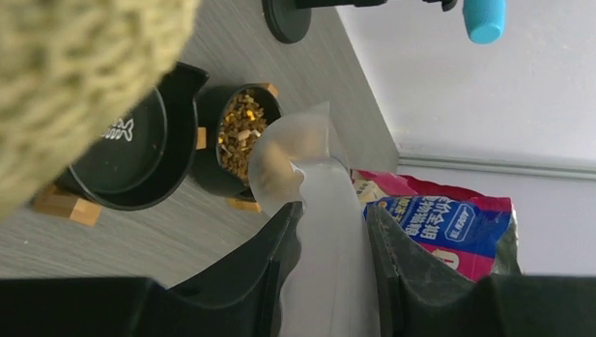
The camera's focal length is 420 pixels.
depth of the surface at (341, 268) (inches) ... 4
the surface at (376, 158) depth from viewpoint (inches) ... 39
distance camera to the surface at (230, 95) (inches) ... 17
farthest of the surface at (554, 266) and the surface at (397, 283) ... surface at (554, 266)
depth at the surface at (275, 70) (inches) ... 23
the surface at (383, 49) → the surface at (376, 158) length (inches) ... 11
camera depth of the surface at (383, 49) (inches) ... 32
